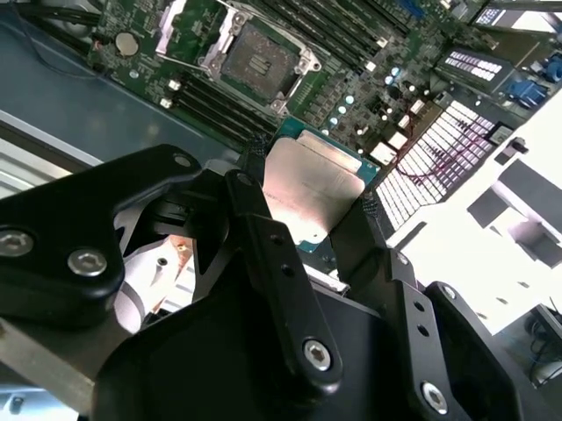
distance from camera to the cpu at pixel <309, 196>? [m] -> 0.15
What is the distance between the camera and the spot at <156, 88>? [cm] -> 34
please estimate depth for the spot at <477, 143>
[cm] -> 25
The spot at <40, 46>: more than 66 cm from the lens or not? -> no
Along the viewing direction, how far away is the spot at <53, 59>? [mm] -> 308
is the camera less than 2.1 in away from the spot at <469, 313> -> no
